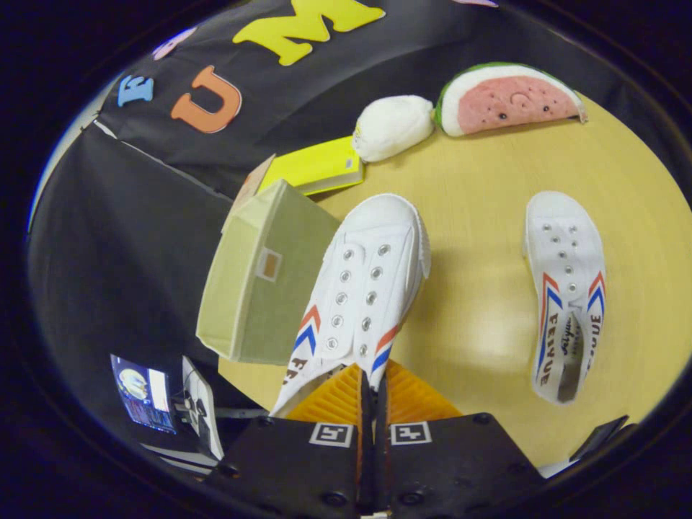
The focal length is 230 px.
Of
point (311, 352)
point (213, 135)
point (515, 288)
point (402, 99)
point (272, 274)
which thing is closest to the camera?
point (311, 352)

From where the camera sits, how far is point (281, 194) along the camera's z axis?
0.973 ft

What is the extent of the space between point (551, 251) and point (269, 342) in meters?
0.319

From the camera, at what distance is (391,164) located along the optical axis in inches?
16.72

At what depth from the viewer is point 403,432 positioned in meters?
0.055

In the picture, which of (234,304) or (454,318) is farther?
(234,304)

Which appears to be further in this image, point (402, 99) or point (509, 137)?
point (402, 99)

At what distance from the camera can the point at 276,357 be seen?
0.247m

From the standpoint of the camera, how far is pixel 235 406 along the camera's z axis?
2.866 ft

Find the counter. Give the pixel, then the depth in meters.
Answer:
(483,303), 0.218 meters

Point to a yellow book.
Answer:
[318, 167]

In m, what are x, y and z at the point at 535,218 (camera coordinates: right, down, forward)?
(0.186, -0.049, 0.170)

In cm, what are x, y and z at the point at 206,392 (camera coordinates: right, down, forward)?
(-56.7, 57.2, 62.0)

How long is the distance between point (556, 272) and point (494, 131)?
332mm

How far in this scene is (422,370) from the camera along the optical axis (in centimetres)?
22.7

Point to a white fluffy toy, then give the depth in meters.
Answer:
(393, 126), 0.343 meters

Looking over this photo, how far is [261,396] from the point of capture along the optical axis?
14.82 inches

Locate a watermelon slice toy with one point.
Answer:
(511, 100)

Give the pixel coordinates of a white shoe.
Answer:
(356,287)

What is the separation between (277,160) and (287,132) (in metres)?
0.190

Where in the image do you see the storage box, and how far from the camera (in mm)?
(263, 281), 256 mm

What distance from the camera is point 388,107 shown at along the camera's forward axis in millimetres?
339

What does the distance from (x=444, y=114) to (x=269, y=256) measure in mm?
374
